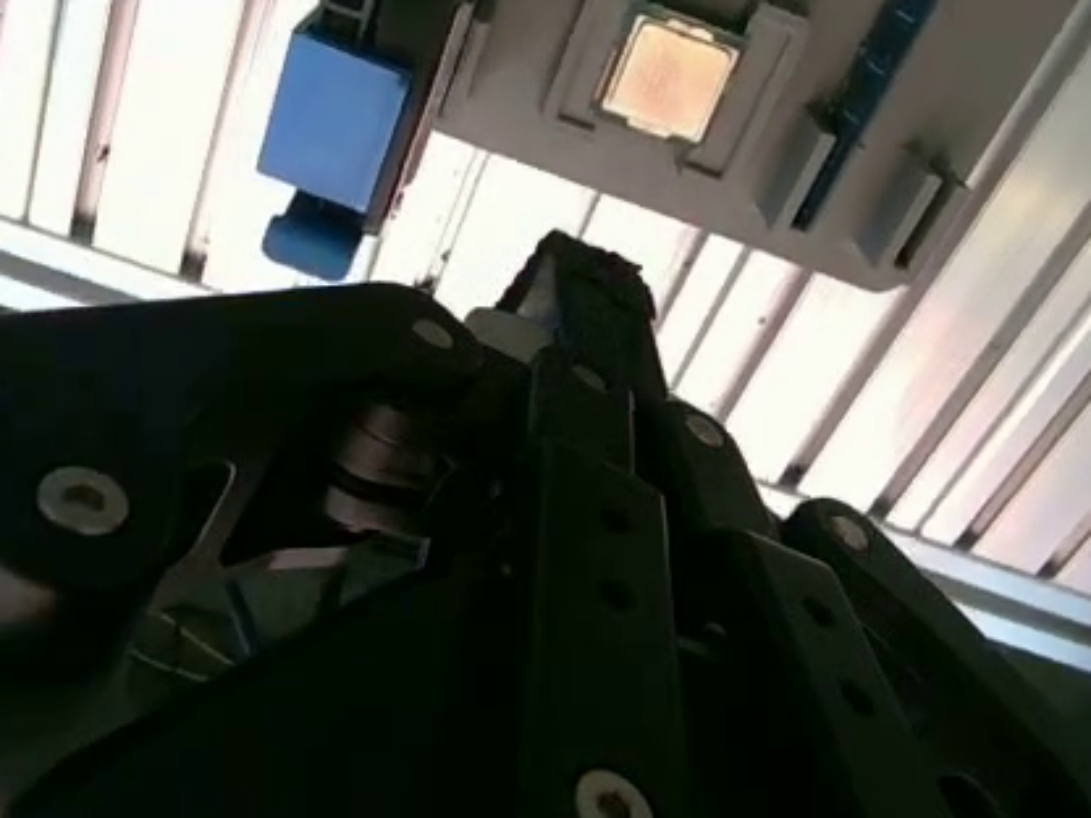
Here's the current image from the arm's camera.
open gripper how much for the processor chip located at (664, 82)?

1.3 inches.

